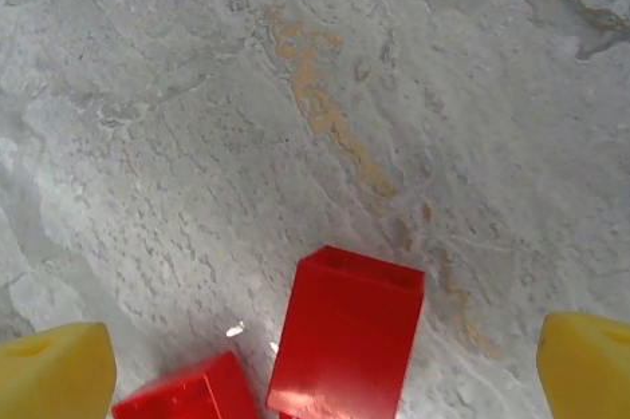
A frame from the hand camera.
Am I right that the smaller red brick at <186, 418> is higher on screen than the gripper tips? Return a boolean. False.
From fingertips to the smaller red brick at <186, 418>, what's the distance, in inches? About 2.9in from the smaller red brick at <186, 418>.
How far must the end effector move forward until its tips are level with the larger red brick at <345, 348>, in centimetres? 2.3cm along the approach axis.
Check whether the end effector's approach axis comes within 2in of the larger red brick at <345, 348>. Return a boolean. true
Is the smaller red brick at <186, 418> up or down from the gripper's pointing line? The gripper should go down.
